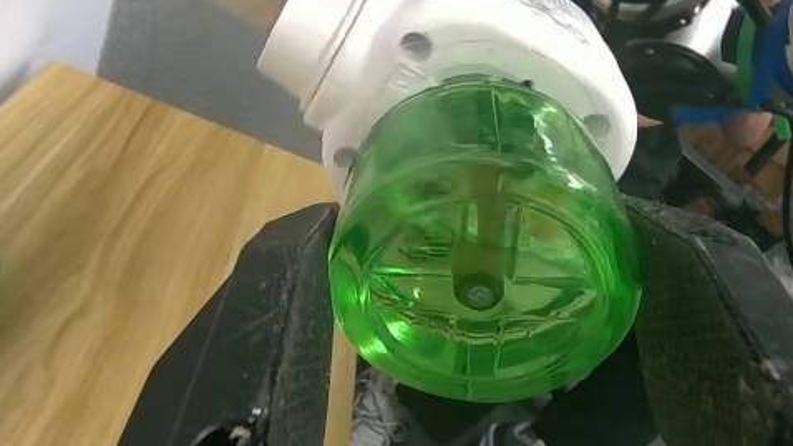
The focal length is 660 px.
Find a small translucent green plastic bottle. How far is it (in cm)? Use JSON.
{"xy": [485, 282], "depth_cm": 8.9}
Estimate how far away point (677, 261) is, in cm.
7.8
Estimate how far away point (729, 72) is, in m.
0.302
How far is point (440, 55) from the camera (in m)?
0.109
